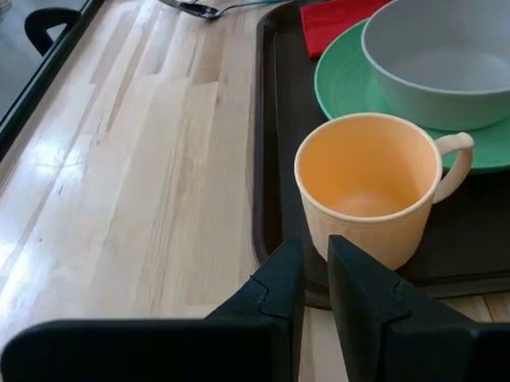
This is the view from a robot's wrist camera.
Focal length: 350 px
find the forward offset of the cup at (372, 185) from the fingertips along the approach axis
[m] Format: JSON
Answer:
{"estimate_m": 0.153}
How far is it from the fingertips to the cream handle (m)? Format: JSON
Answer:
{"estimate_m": 0.152}
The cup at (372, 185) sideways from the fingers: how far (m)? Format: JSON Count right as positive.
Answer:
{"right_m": 0.053}
